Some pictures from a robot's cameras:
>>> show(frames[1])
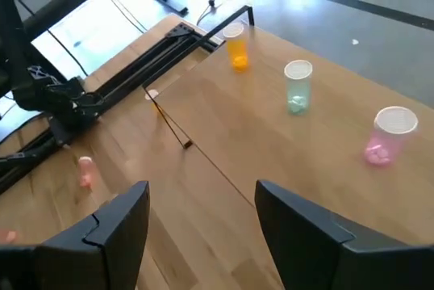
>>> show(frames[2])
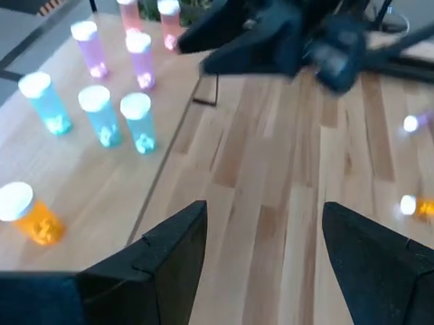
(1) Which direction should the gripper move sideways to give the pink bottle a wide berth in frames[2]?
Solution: right
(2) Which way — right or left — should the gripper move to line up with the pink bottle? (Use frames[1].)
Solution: right
